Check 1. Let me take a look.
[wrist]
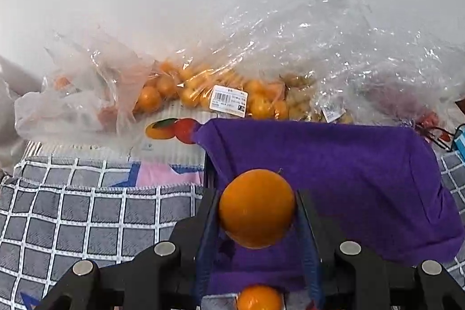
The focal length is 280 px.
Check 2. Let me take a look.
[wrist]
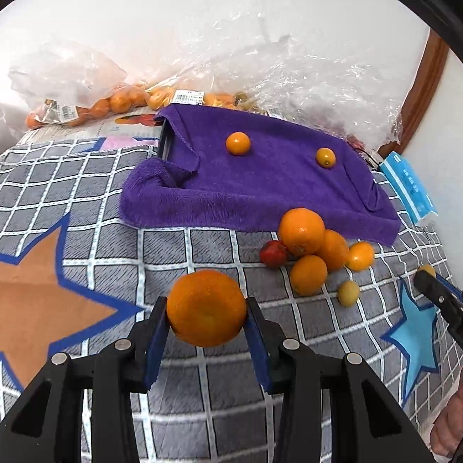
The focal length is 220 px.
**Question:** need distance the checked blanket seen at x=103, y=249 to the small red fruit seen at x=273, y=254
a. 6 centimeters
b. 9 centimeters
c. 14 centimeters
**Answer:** c

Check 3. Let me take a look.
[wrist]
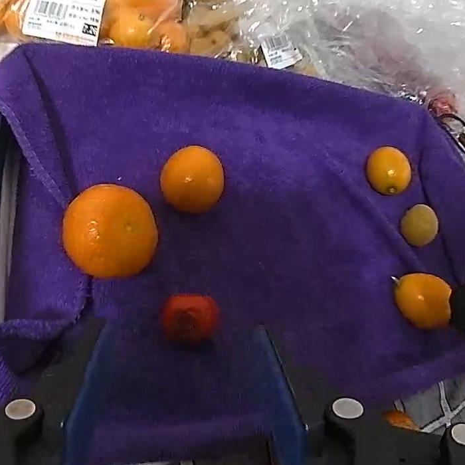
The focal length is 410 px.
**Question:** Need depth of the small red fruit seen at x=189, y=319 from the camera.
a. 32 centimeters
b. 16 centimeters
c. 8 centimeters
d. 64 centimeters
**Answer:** b

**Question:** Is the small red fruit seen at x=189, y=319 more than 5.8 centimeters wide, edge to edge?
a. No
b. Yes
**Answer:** a

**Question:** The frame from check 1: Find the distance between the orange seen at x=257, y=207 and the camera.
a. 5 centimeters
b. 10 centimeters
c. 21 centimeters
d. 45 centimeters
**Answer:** b

